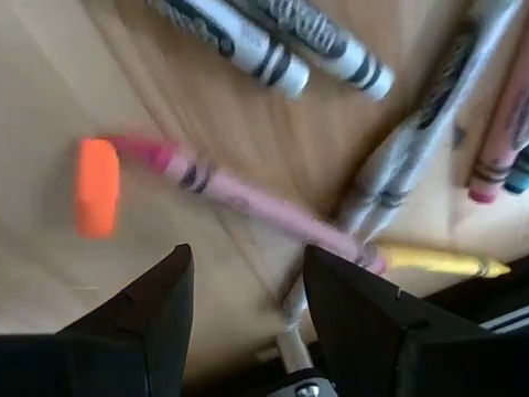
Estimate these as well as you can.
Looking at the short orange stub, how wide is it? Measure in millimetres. 11 mm
